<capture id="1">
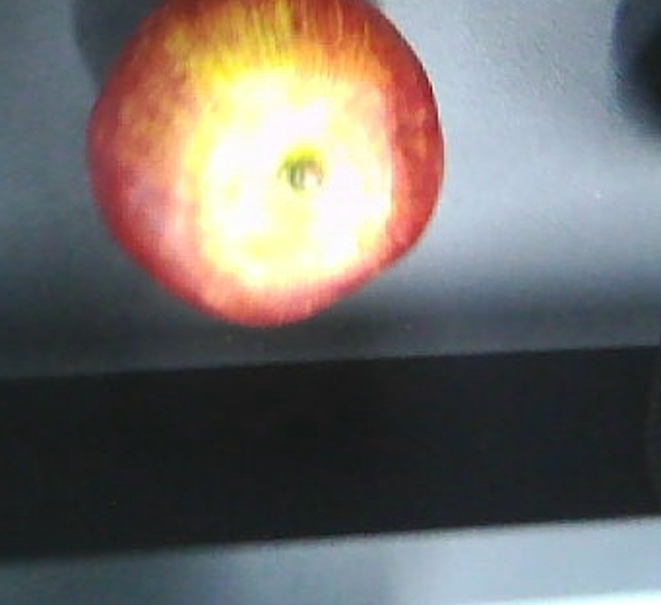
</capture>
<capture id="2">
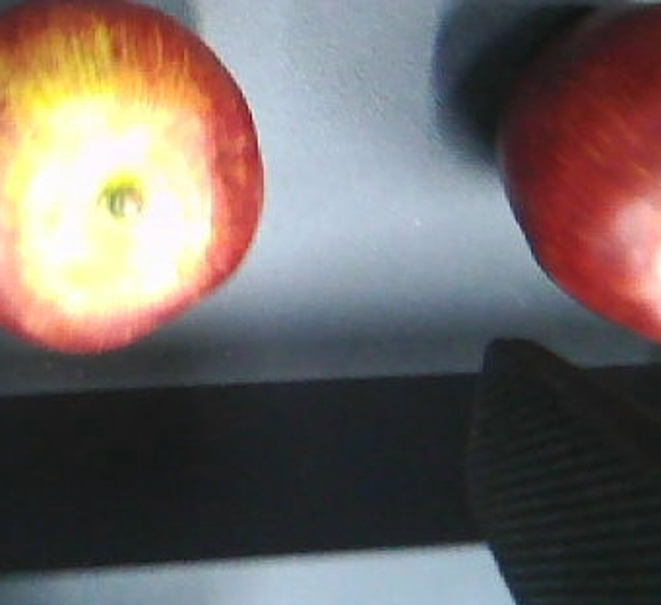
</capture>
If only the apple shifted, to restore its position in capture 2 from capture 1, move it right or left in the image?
left
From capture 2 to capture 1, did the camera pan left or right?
left
